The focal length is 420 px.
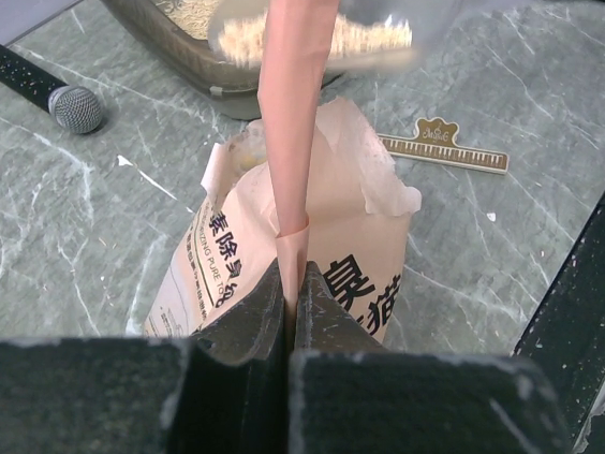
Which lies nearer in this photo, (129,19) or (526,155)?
(526,155)

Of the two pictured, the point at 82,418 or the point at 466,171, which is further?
the point at 466,171

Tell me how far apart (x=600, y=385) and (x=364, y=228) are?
0.268 meters

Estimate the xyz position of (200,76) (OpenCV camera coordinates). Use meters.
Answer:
(-0.100, -0.147, 0.411)

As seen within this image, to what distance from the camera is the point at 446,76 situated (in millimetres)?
484

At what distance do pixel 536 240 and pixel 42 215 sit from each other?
0.486 meters

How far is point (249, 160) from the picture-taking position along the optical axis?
21.1cm

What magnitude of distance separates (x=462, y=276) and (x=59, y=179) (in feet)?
1.389

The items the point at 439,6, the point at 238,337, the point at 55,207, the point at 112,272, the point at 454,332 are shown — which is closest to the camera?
the point at 238,337

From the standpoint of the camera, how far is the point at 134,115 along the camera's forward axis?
19.40 inches

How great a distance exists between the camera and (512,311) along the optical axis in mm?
349

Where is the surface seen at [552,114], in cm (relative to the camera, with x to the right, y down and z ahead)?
(27.5, -12.4, 44.5)

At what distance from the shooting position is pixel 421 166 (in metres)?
0.426

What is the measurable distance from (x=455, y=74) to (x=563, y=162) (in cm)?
15.9

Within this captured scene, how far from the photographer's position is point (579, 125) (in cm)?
43.5

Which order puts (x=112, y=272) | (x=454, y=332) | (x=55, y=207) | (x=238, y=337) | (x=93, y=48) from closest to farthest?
(x=238, y=337), (x=454, y=332), (x=112, y=272), (x=55, y=207), (x=93, y=48)

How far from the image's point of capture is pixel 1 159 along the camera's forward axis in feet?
1.563

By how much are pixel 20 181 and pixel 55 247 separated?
10.2 cm

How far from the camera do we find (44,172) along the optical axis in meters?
0.462

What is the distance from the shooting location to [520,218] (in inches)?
15.32

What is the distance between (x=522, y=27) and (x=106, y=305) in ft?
1.892

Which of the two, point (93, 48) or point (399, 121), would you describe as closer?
point (399, 121)

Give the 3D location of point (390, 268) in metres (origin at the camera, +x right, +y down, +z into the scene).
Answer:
(0.041, 0.019, 0.193)
